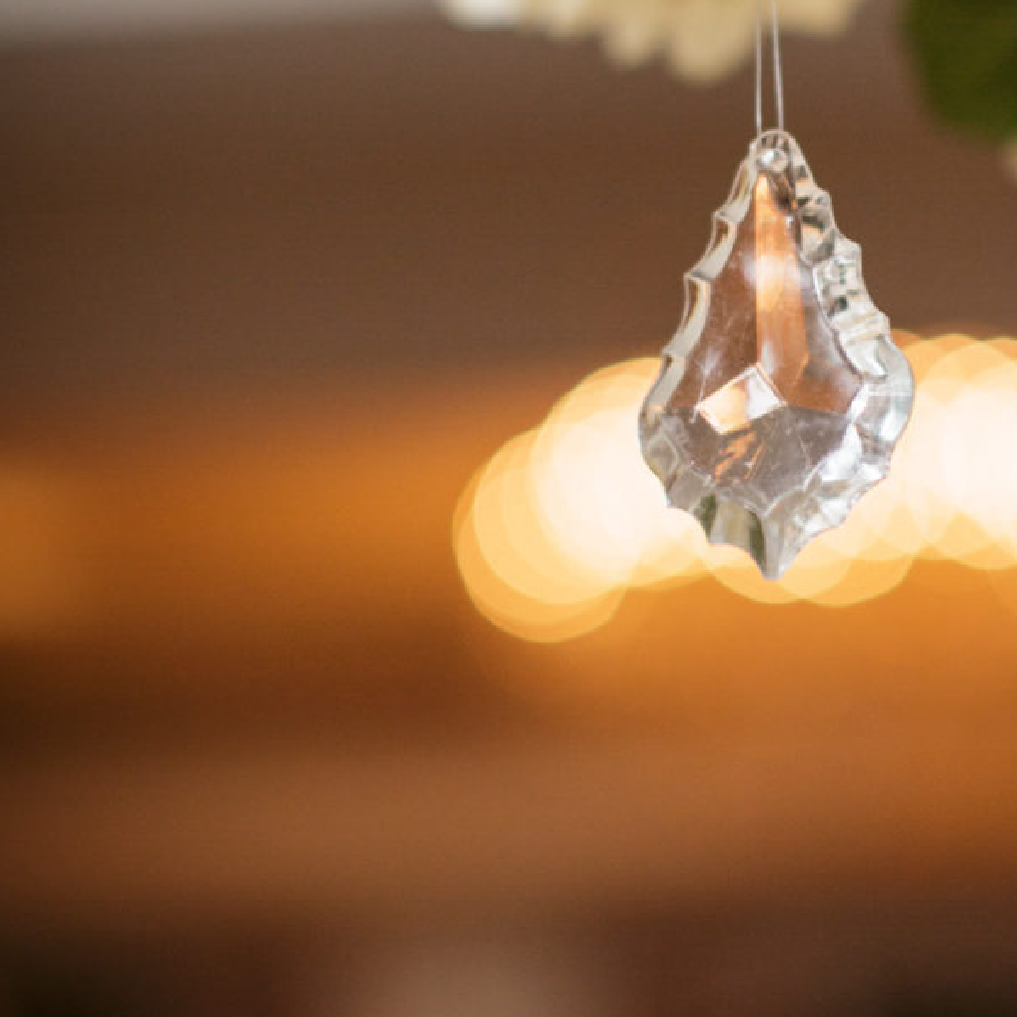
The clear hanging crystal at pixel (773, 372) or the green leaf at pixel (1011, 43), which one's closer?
clear hanging crystal
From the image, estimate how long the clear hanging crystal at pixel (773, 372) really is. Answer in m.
0.047
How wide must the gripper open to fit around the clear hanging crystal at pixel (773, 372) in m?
0.026
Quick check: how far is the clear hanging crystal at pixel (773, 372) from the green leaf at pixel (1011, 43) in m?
0.119
